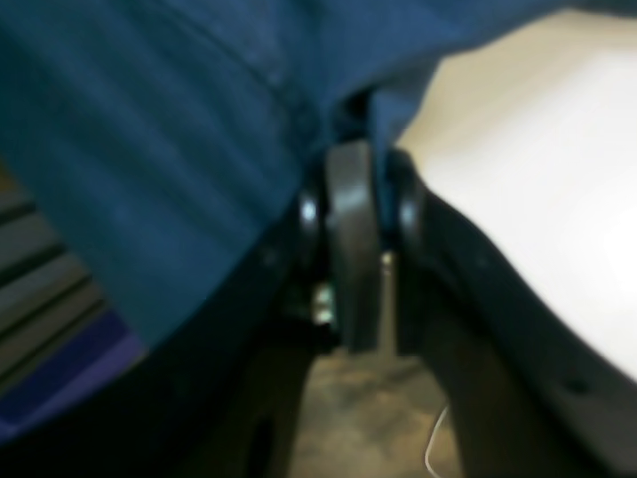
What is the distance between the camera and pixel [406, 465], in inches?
40.7
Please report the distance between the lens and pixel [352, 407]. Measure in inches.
39.3
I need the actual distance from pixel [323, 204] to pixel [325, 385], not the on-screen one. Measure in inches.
37.0
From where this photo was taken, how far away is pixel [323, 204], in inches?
3.8
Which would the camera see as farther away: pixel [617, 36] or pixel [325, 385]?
pixel [325, 385]
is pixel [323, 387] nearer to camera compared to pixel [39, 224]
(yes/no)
no
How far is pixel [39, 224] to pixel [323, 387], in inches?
32.1
